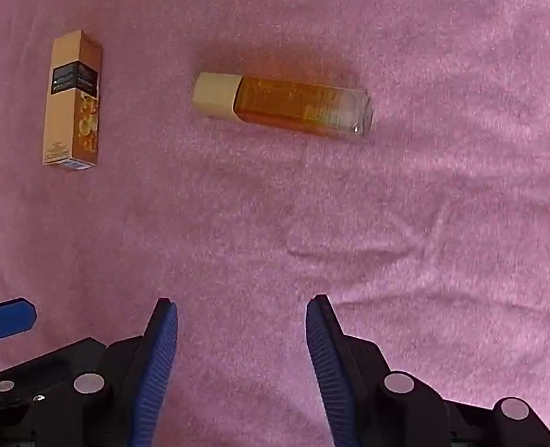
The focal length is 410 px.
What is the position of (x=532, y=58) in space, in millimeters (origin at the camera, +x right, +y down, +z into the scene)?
(179, -108, 218)

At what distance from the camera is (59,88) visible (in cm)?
29.9

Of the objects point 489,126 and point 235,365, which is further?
point 235,365

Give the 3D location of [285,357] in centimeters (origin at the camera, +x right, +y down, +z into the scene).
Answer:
(0.8, 8.4, 24.5)

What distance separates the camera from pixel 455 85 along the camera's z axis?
23.4 cm

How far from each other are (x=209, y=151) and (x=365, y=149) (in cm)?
10.9

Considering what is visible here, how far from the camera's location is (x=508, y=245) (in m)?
0.214

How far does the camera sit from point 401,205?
0.237m

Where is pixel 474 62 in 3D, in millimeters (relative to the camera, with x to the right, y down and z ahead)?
(135, -104, 231)

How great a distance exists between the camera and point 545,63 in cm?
21.5

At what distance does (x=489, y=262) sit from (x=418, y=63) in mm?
135

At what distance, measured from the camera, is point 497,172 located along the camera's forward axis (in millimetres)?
221

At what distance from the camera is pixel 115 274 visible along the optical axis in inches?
11.54

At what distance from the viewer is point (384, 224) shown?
23.9cm

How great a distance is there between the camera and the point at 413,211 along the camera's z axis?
0.769 feet

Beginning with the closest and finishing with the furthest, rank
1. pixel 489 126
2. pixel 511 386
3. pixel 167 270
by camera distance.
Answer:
pixel 511 386, pixel 489 126, pixel 167 270

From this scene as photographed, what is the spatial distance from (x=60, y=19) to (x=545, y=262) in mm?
491

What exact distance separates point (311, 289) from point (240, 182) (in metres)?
0.086

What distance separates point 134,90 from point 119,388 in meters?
0.288

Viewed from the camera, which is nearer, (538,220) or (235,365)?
(538,220)

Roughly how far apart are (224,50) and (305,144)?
0.336 feet

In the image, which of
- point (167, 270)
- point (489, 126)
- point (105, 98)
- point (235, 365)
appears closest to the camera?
point (489, 126)

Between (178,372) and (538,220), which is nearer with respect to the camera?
(538,220)
